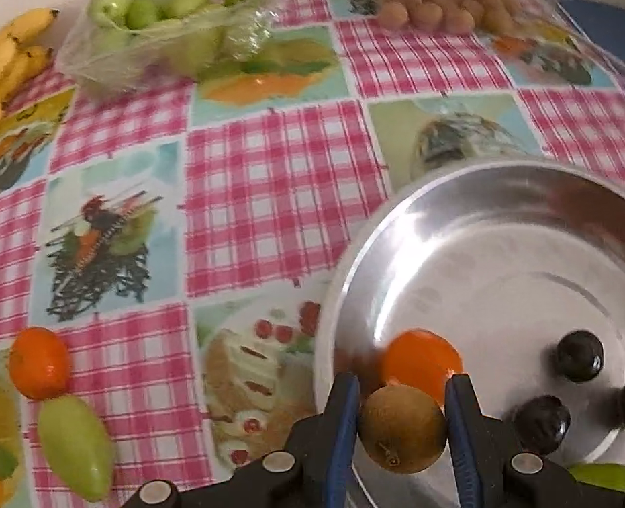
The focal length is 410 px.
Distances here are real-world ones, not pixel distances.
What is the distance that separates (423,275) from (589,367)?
9.7 centimetres

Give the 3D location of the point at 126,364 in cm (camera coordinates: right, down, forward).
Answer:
(-10.2, 5.6, 20.1)

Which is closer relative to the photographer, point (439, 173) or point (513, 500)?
point (513, 500)

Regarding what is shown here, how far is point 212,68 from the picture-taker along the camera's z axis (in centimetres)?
30.0

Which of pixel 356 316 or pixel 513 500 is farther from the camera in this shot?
pixel 356 316

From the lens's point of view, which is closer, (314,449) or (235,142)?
(314,449)

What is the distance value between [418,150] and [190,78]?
188mm

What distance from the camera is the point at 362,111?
265 mm

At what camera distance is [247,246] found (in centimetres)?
22.7

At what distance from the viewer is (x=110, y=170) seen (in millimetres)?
262

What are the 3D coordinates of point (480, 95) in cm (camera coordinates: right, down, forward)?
(11.8, -11.9, 26.8)

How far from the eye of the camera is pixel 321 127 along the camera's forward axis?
262 mm

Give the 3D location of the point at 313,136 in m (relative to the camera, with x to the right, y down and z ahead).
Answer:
(-0.001, -0.075, 0.258)

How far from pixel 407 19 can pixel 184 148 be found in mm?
213

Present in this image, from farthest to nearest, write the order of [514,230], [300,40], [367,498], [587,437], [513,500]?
[300,40] → [514,230] → [587,437] → [367,498] → [513,500]

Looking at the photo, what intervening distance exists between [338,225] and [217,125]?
11.5 centimetres

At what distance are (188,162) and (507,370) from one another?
226 mm

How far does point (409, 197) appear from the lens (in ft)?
0.636

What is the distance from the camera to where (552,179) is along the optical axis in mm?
202

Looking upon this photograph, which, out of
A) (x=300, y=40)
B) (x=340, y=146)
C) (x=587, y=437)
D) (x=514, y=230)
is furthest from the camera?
(x=300, y=40)

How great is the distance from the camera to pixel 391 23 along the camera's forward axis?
311 mm

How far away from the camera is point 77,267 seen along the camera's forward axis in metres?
0.232

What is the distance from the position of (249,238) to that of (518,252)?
151 millimetres
